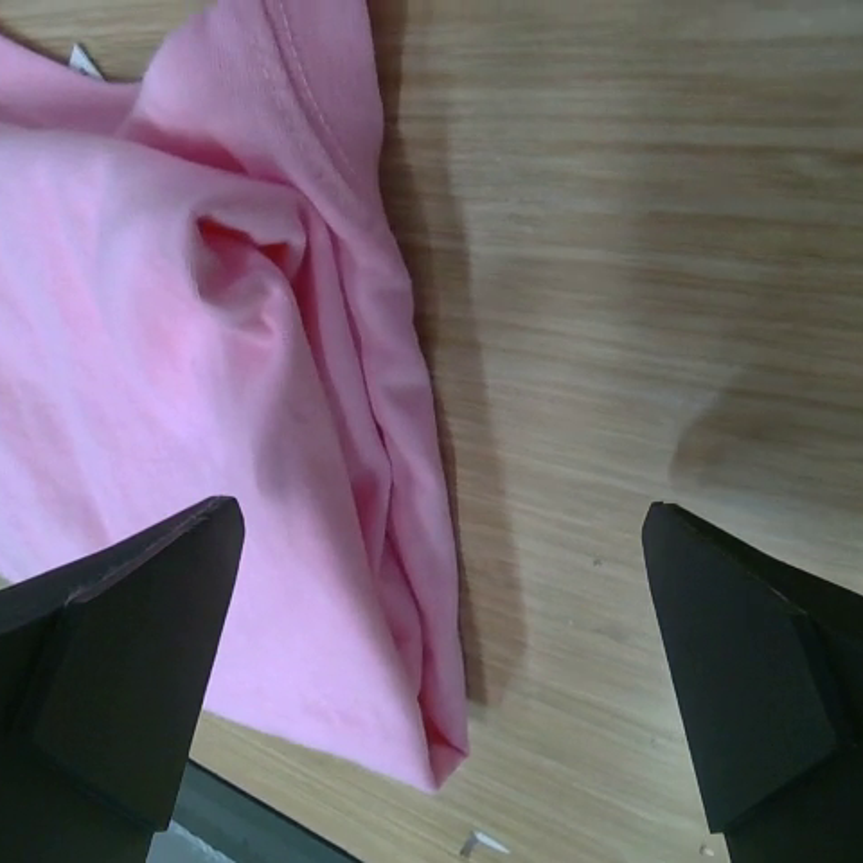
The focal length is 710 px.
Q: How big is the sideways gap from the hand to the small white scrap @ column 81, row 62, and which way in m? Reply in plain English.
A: Around 0.094 meters left.
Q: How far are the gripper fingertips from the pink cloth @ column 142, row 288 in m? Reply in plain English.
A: roughly 0.083 meters
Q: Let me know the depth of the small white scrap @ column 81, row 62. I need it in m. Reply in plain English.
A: Its depth is about 0.183 meters.
